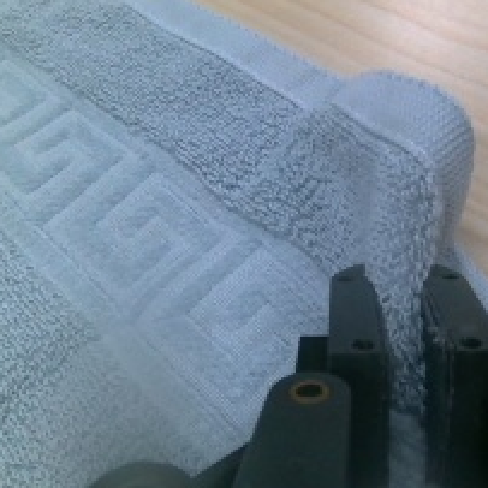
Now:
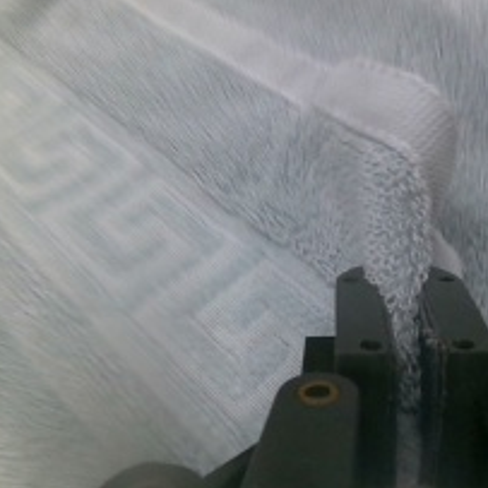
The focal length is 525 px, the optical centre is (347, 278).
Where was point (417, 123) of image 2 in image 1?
moved
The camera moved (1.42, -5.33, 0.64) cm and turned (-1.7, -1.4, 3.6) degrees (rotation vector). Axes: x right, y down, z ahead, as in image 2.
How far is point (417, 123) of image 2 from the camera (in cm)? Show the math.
Match in image 1: it moved, so can't triangulate
Depth by eye ~ 11.0 cm
